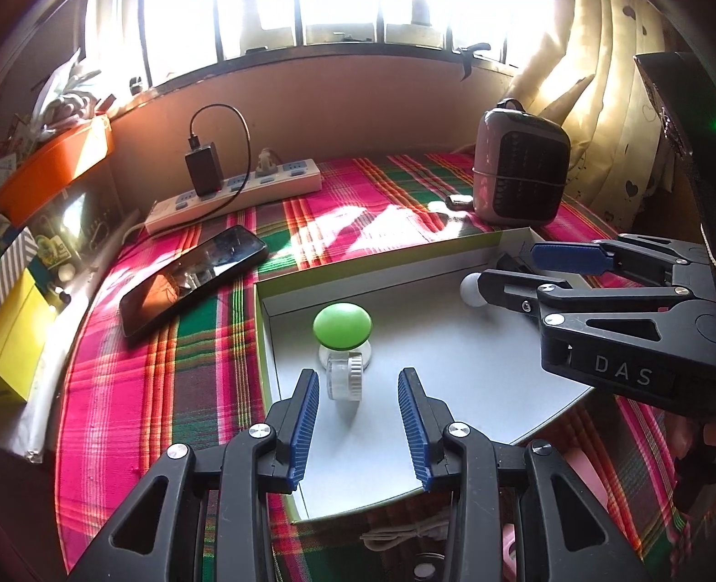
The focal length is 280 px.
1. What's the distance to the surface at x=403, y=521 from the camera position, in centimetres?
10.3cm
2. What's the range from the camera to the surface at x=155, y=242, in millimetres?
302mm
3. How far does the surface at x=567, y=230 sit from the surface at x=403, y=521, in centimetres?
37.5cm
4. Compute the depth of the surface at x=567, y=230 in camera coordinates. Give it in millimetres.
294mm
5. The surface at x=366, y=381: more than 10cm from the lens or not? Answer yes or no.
Yes
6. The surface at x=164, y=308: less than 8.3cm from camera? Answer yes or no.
No
